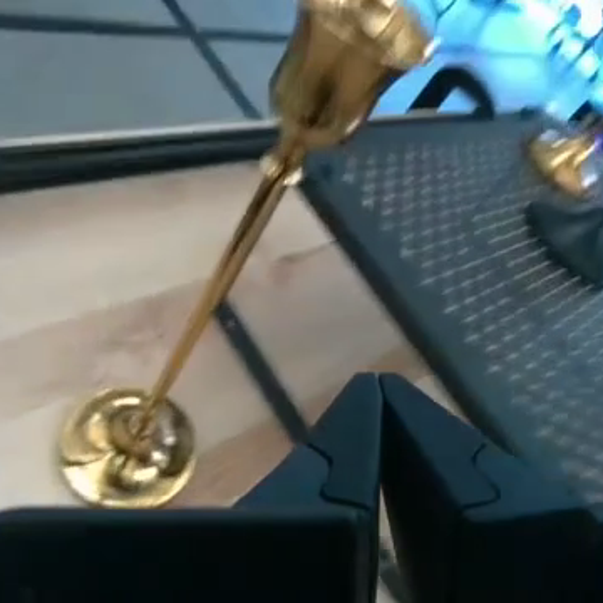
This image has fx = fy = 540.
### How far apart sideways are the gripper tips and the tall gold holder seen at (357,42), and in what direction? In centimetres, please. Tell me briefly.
About 0.5 centimetres to the left.

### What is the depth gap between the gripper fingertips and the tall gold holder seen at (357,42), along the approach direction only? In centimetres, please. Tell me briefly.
About 2.1 centimetres, forward only.

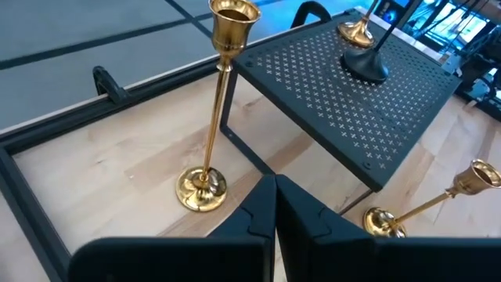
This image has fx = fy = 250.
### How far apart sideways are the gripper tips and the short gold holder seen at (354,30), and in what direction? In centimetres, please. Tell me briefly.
About 15.7 centimetres to the right.

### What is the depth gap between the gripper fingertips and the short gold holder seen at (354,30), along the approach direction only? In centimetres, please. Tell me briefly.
About 35.9 centimetres, forward only.

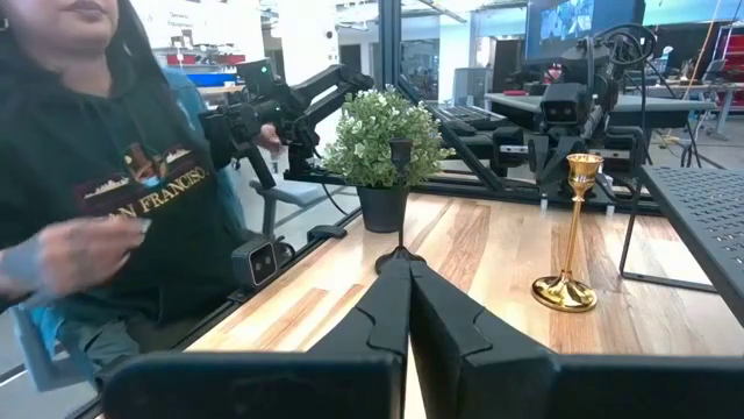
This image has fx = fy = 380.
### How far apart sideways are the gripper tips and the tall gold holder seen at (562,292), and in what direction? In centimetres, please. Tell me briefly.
About 19.4 centimetres to the right.

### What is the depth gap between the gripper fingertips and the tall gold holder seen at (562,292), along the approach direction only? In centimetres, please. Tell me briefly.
About 25.3 centimetres, forward only.

